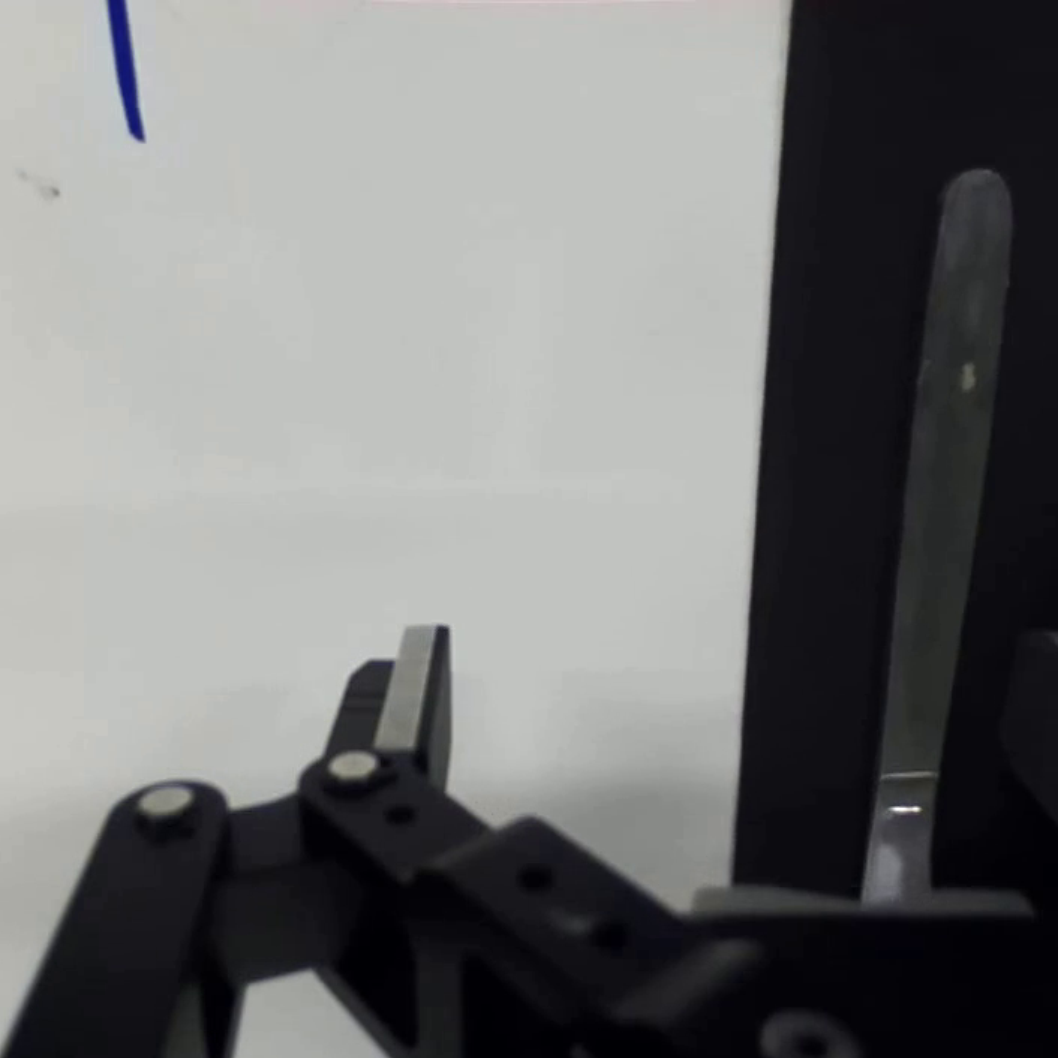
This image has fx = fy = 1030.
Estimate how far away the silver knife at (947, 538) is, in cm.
19.2
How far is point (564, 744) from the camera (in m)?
0.20
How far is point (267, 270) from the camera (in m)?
0.17
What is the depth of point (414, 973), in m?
0.10
